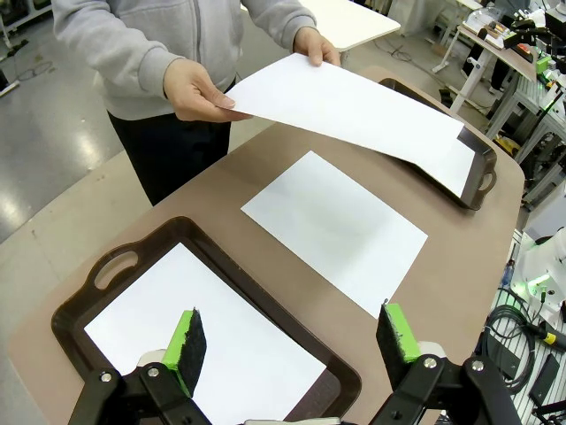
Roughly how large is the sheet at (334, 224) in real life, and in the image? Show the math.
True span: about 29.3 cm
Edge pixels: (277, 179), (403, 278)
Apparent span = sqrt((403 - 277)^2 + (278 - 179)^2) = 160 px
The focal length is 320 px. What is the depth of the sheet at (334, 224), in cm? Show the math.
Distance from the camera = focal length * true span / apparent span = 320 * 29.3 / 160 = 58.6 cm
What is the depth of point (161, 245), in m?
0.485
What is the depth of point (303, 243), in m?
0.535
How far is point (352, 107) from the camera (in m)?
0.397
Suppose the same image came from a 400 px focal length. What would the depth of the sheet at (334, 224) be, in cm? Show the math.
Distance from the camera = focal length * true span / apparent span = 400 * 29.3 / 160 = 73.2 cm
